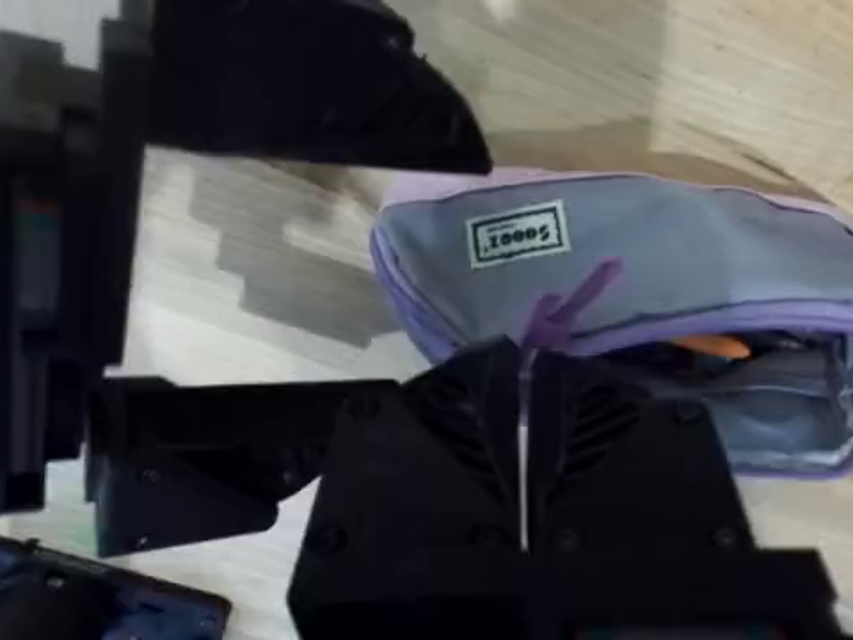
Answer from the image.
> How far does the small white label lie from the point of view of this shot in metres? A rough figure will do.
0.25
> What is the longest dimension of the small white label in metres? A rough figure will do.
0.04
> Tell me the distance from the viewpoint to the bag. [metres] A rough figure will do.
0.24
